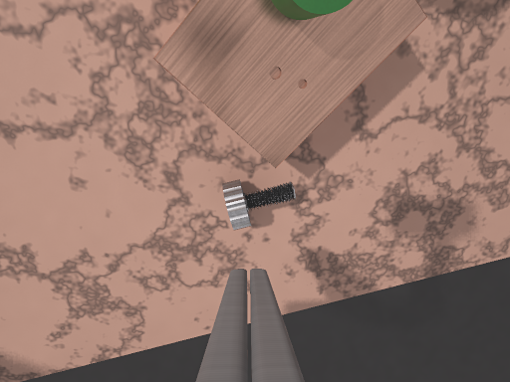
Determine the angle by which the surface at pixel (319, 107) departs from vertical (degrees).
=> 90
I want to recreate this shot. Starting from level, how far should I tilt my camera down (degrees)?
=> 65
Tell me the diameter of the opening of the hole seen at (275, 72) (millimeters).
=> 5
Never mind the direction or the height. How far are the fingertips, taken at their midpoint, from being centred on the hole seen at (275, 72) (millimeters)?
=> 78
